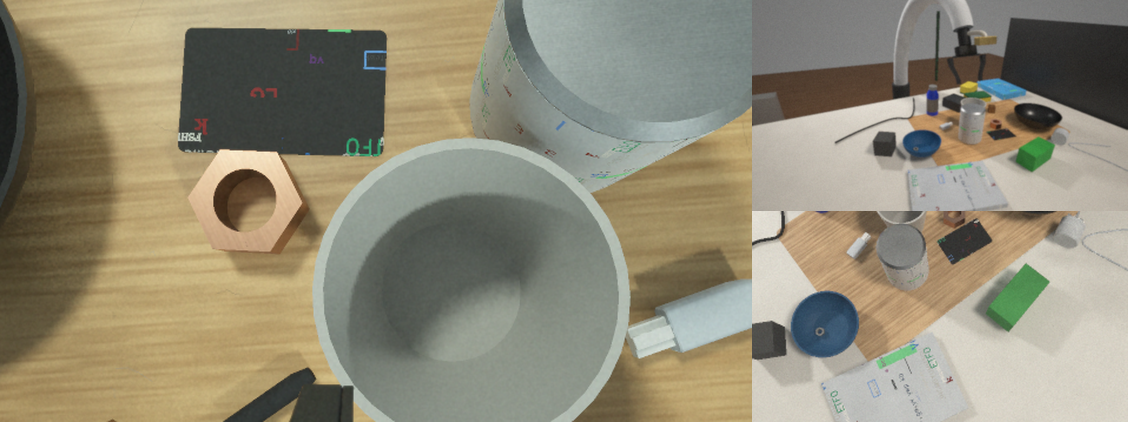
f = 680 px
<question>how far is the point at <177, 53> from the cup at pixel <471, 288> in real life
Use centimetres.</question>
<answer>~15.8 cm</answer>
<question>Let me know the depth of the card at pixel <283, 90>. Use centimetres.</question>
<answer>~28.6 cm</answer>
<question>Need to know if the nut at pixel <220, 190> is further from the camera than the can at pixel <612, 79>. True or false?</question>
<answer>true</answer>
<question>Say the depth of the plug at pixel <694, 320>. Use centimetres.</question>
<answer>~25.6 cm</answer>
